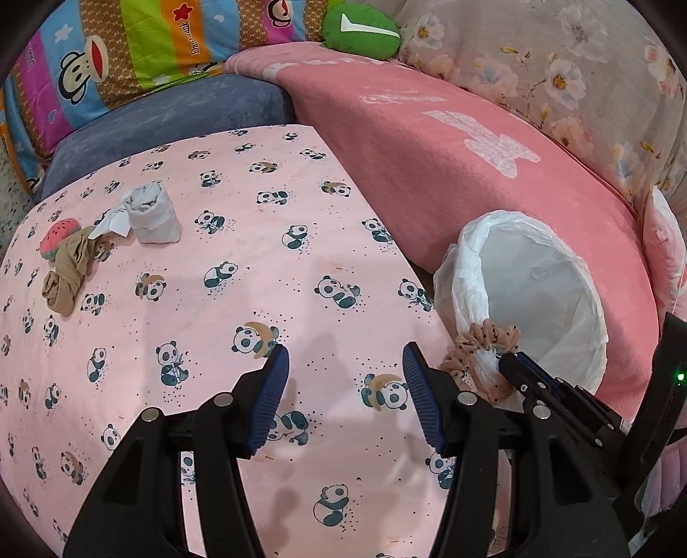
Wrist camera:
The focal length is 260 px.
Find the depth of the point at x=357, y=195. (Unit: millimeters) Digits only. 302
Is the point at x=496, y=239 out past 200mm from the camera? yes
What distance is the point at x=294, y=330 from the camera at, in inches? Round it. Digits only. 8
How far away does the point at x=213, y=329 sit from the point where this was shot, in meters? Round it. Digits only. 0.18
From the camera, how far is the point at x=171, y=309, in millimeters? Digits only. 186
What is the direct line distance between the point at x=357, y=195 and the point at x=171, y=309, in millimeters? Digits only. 233
